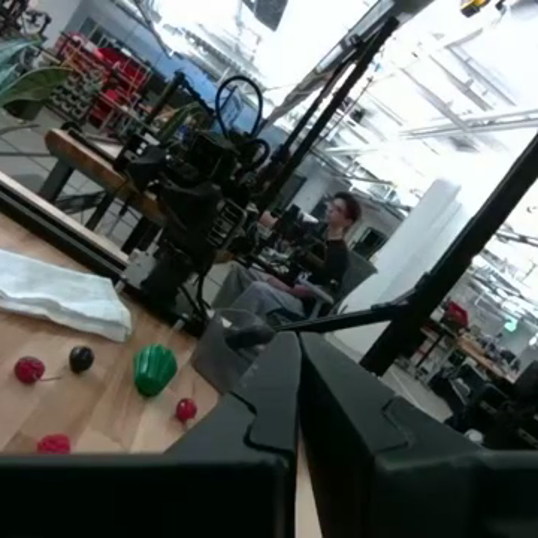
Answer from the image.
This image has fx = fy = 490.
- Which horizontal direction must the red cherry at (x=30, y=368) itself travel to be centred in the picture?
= right
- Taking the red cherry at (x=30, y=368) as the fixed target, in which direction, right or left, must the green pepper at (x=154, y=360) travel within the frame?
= left
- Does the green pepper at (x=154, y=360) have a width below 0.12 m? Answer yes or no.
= yes
